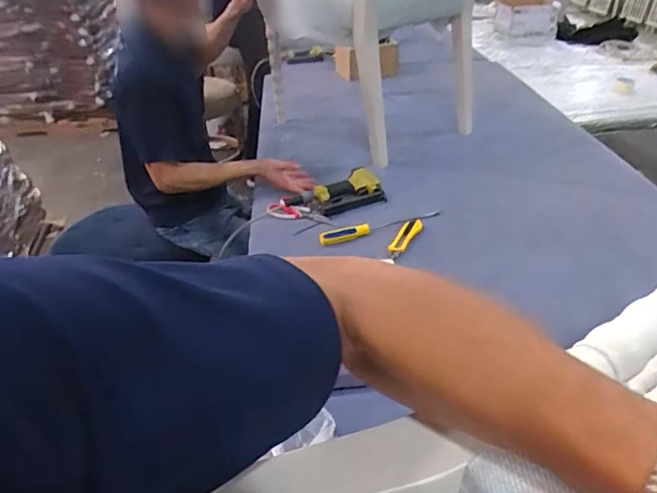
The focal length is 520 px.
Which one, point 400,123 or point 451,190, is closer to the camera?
point 451,190

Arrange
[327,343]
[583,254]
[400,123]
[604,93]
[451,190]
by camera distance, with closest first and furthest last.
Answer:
[327,343] < [583,254] < [451,190] < [400,123] < [604,93]

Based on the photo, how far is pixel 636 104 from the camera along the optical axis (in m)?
2.101

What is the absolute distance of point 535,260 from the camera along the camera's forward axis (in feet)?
3.837

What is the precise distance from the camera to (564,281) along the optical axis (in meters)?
1.149

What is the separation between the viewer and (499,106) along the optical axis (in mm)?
1993

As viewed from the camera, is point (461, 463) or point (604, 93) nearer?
point (461, 463)

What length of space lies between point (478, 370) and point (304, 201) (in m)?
1.143

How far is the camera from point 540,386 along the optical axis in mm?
236

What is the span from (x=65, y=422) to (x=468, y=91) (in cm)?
170.7

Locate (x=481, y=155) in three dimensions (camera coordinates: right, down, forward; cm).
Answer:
(41.9, -24.9, 140.3)

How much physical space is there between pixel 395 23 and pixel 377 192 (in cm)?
49.3

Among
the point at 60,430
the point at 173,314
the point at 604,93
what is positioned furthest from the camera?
the point at 604,93

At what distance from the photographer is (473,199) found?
1245 millimetres

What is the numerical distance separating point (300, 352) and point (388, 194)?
3.798 feet

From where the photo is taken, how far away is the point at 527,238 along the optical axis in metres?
1.181

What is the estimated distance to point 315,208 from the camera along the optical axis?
1343mm

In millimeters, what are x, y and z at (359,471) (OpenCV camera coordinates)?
(18, 128, 293)

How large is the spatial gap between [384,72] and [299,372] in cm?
213.1

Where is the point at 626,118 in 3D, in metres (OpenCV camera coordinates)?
(1.231, -0.531, 2.093)

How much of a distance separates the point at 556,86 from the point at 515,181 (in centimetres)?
148.8

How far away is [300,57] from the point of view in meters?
2.583
